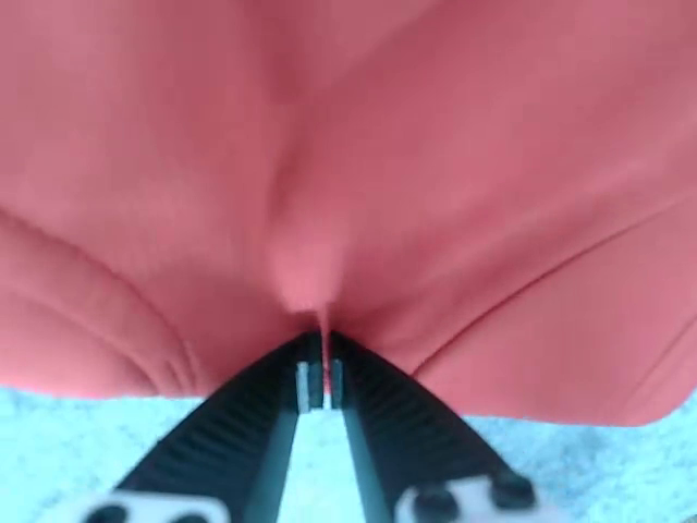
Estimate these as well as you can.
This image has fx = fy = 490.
The distance between the lens and pixel (363, 242) is 0.113 metres.
Taking depth into account, pixel (235, 329) and the red shirt @ (437, 162) are 0.061 metres apart.
Seen from the camera, pixel (235, 329) lies at a depth of 0.118 metres.
Between pixel (254, 332) and pixel (439, 57), the one closer to the camera is pixel (439, 57).
Pixel (36, 268) and pixel (37, 333) sit about 0.015 metres from each other.
In camera coordinates, pixel (36, 268) has a depth of 0.096 metres.
In camera coordinates, the red shirt @ (437, 162) has a depth of 0.106 metres.
